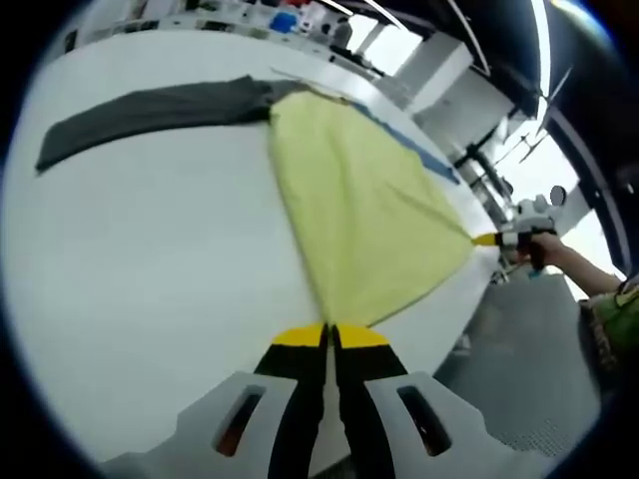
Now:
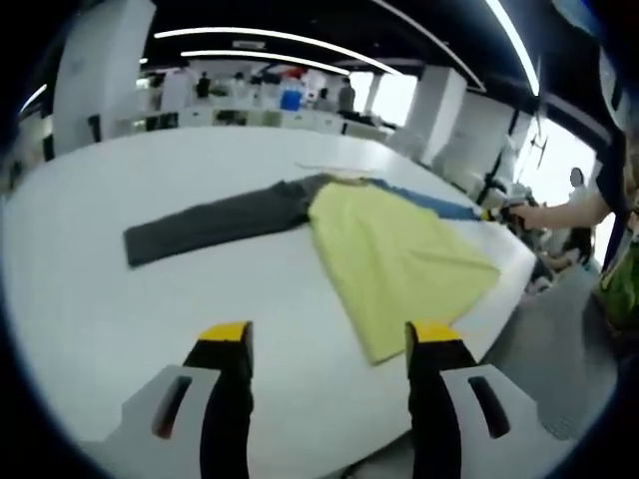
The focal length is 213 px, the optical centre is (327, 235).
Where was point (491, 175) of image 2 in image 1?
[476, 146]
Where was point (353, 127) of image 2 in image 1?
[341, 61]
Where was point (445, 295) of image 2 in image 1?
[424, 250]
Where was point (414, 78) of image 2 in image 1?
[420, 38]
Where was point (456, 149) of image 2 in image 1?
[440, 115]
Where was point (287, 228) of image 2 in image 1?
[239, 122]
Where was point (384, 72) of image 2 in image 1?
[391, 23]
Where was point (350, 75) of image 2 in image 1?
[353, 16]
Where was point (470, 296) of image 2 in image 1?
[448, 259]
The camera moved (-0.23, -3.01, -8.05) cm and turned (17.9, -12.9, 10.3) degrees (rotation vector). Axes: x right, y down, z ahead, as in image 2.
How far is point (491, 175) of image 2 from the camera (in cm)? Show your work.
In image 1: (476, 146)
Lens distortion: too large to triangulate
Estimated depth ≈ 86.3 cm
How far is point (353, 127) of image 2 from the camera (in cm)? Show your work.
In image 1: (341, 61)
Lens distortion: too large to triangulate
Estimated depth ≈ 268.3 cm
